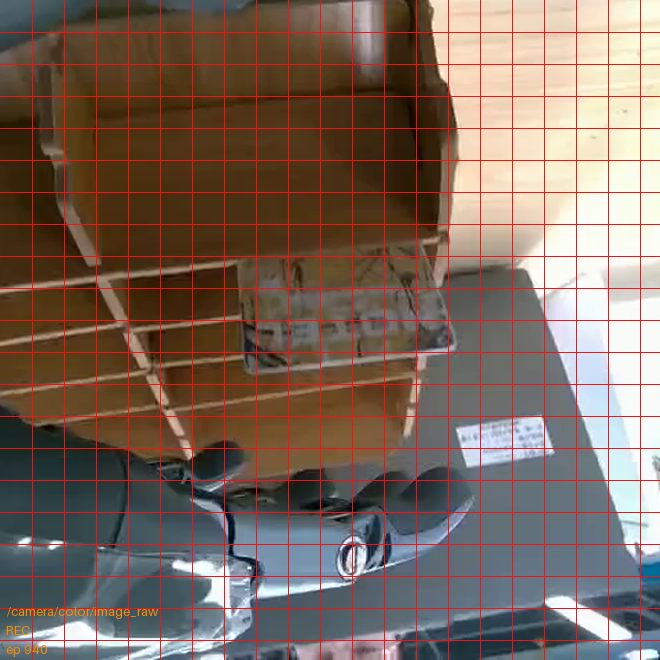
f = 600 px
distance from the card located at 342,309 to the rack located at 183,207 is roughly 53 mm
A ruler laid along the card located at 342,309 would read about 52 mm.
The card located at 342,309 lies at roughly 153 mm from the camera.
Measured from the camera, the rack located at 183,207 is 165 mm away.
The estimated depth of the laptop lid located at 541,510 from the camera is 391 mm.
